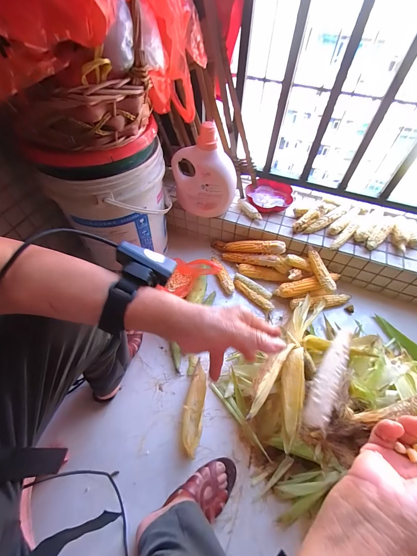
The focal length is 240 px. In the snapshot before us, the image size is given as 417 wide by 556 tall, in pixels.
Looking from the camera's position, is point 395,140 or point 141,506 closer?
point 141,506

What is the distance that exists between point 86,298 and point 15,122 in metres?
0.423

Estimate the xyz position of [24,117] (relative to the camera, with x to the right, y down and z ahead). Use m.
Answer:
(-0.318, -0.278, 0.421)

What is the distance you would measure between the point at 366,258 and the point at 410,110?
40.6 centimetres

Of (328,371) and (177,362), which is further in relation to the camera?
(177,362)

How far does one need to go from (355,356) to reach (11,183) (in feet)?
3.369

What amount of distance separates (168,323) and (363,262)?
30.42 inches

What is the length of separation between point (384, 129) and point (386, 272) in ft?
1.388

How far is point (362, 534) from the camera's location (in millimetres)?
158

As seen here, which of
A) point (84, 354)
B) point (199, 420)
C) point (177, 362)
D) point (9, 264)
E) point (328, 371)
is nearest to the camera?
point (9, 264)

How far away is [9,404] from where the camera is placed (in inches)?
12.00

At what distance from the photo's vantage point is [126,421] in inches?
24.62

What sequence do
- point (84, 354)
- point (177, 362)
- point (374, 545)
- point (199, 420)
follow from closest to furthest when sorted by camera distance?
point (374, 545)
point (84, 354)
point (199, 420)
point (177, 362)

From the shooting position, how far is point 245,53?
2.090 ft

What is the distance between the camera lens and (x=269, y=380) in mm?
547

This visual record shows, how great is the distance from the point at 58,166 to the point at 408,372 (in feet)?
2.962

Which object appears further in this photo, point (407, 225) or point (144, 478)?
point (407, 225)

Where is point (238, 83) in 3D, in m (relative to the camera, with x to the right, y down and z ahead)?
(0.084, -0.553, 0.693)

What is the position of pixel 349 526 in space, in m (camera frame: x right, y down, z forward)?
(0.095, 0.168, 0.165)

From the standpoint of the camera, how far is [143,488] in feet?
1.799

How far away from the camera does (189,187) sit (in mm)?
817

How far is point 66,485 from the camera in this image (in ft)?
1.788

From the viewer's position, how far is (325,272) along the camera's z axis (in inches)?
30.40
